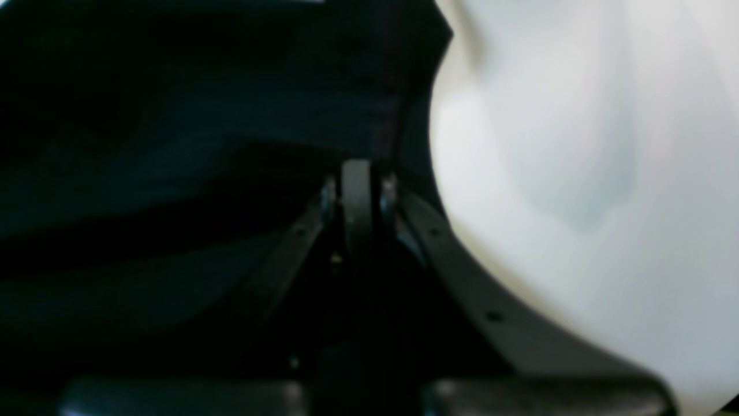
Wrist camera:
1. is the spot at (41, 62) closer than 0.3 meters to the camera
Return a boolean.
True
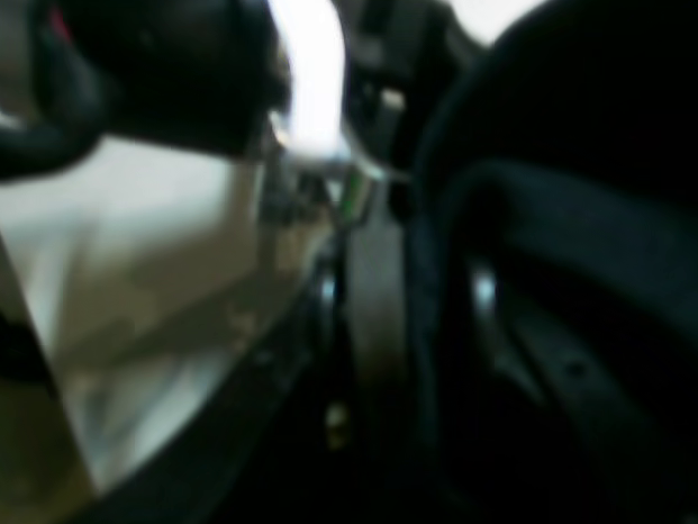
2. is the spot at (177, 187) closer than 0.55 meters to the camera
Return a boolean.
True
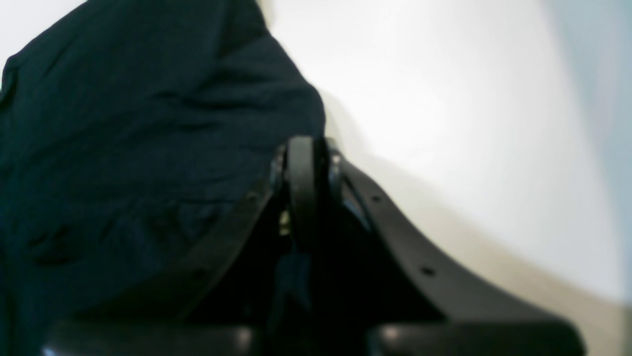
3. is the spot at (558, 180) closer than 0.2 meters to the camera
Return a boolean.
True
